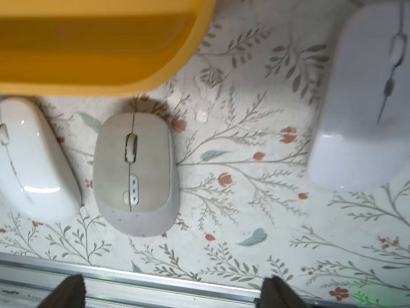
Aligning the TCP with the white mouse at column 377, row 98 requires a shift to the right.
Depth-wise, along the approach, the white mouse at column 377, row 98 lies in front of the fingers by 7.7 cm.
